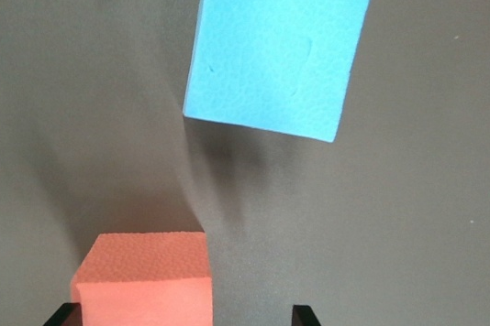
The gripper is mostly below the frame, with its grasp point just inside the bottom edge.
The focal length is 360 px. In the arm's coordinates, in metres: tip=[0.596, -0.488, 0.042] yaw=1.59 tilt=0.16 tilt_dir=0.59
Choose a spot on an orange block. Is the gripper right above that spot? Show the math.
Orange block: at (148, 325)
Where the gripper would land: (187, 324)
Offset right in the picture ≈ -0.017 m
Offset up in the picture ≈ 0.009 m
Picture right, in the arm's axes = (cos(yaw), sin(yaw)) = (cos(1.59), sin(1.59)) = (-0.019, 1.000)
Picture up, in the arm's axes = (-sin(yaw), cos(yaw)) = (-1.000, -0.019)
Move = offset right × picture right + offset up × picture up = -0.017 × (-0.019, 1.000) + 0.009 × (-1.000, -0.019) = (-0.009, -0.017) m
Goal = tip + move = (0.596, -0.488) + (-0.009, -0.017) = (0.587, -0.505) m
Length of the move = √((-0.009)² + (-0.017)²) = 0.019 m
Lined up (within 0.02 m)? 0.019 < 0.02, so yes
